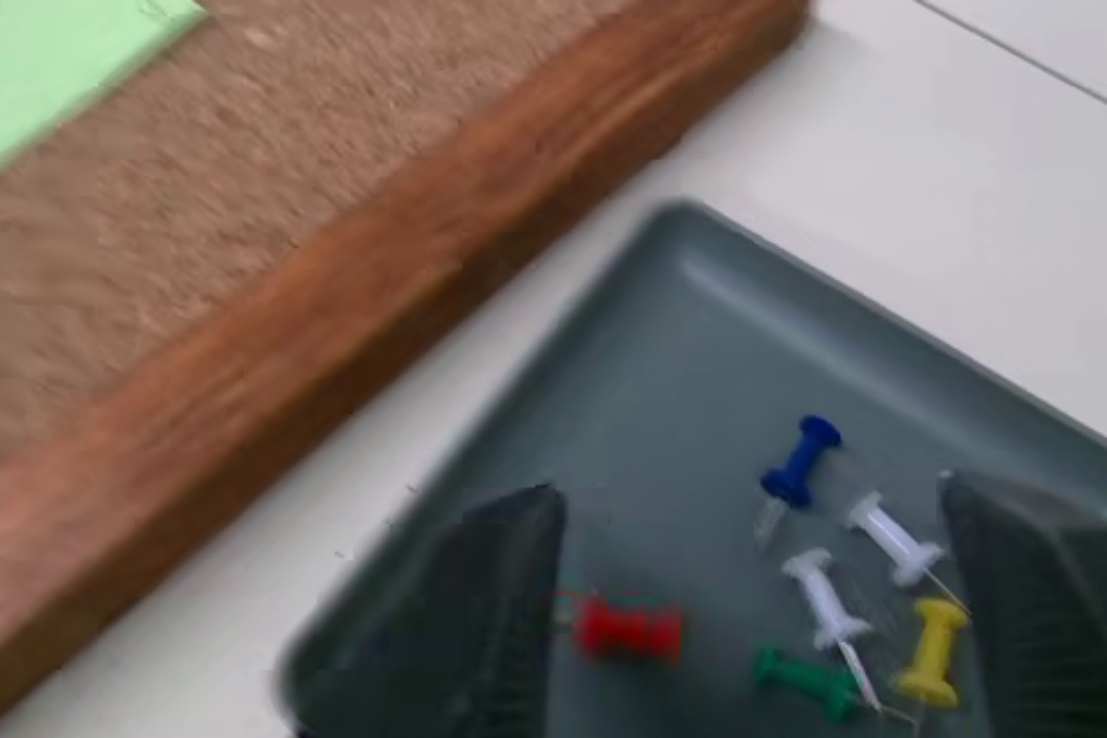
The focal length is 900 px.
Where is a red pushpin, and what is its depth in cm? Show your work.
Position in the image: (625, 629)
Endpoints: (575, 624), (681, 640)
Span in pixels = √((681 − 575)² + (640 − 624)²) = 107 px
True span ≈ 1.5 cm
Depth = focal length × true span ÷ span in pixels = 900 × 1.5 ÷ 107 = 12.6 cm
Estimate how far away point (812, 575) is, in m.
0.128
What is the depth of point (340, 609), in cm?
11.1
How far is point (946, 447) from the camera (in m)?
0.141
